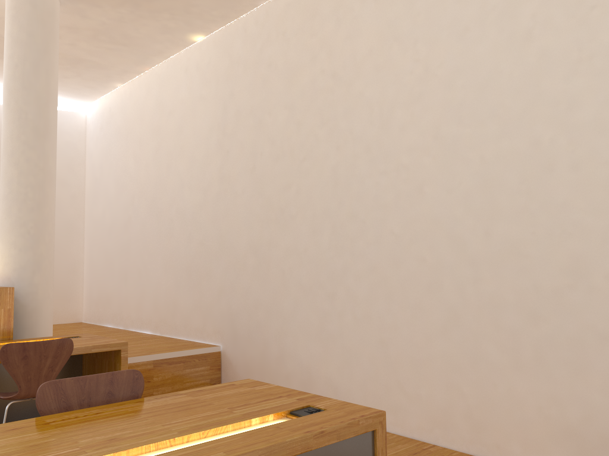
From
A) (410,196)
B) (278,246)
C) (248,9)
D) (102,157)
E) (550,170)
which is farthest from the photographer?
(102,157)

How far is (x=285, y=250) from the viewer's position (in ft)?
14.2

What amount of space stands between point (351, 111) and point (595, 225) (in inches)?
73.2

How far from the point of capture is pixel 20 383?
9.67ft

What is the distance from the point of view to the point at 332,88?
4008 millimetres

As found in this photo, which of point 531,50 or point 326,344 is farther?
point 326,344

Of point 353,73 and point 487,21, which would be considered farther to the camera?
point 353,73

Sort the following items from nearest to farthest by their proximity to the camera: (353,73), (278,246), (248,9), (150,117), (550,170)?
(550,170)
(353,73)
(278,246)
(248,9)
(150,117)

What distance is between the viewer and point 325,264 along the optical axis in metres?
3.98

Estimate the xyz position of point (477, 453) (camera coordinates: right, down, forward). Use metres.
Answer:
(0.98, 1.28, 2.99)

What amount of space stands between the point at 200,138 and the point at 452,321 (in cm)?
335

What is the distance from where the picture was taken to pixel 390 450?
122 inches

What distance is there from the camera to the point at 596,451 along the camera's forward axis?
8.33 feet

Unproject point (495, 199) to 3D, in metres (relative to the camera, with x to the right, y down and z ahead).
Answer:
(1.08, -0.16, 2.98)

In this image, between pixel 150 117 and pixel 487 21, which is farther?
pixel 150 117

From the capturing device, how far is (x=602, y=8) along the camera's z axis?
2.60 meters

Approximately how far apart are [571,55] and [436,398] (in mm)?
2069

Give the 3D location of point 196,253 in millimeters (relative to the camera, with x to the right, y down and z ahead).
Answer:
(-1103, 258, 5390)

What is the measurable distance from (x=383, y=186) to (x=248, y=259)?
1.63m

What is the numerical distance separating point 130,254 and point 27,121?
250cm

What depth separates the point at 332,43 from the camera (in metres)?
4.02

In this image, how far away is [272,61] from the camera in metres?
4.58

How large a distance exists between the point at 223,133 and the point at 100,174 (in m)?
3.11
